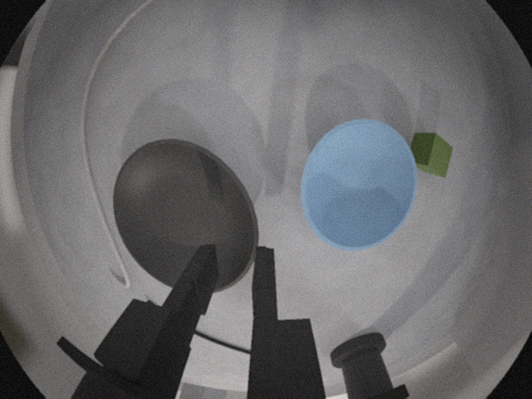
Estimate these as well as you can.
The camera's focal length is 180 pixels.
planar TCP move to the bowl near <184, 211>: Left by 0.046 meters; up by 0.025 meters
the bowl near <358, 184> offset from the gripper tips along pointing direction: 0.023 meters
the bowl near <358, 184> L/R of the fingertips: Right
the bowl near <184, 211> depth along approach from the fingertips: 0.027 meters
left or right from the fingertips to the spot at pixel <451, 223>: Right
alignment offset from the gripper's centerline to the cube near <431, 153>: Right by 0.139 meters; up by 0.079 meters
